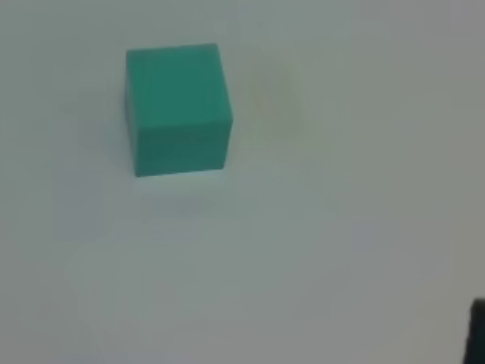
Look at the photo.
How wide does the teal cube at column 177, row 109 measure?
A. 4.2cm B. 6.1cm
A
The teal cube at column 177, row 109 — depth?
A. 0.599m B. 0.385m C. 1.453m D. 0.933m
B
